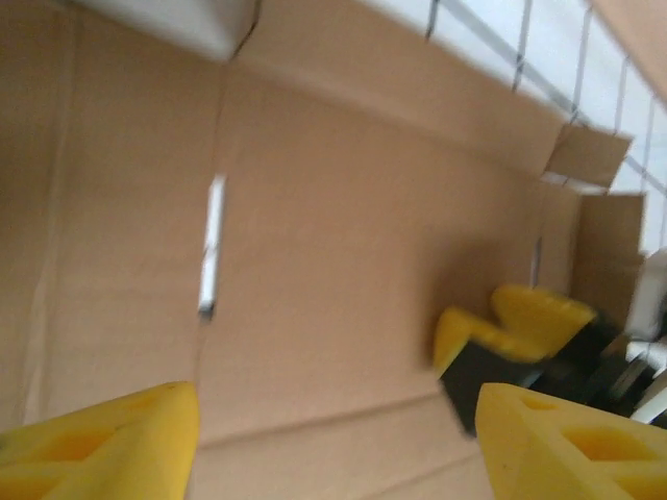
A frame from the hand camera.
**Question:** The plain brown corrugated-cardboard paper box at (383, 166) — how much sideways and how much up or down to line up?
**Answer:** right 26 mm, up 14 mm

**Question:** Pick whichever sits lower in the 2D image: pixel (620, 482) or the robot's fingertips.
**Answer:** pixel (620, 482)

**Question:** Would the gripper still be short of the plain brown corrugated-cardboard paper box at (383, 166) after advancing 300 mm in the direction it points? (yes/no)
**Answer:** no

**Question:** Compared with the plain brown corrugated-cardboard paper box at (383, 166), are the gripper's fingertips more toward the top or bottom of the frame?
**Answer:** bottom

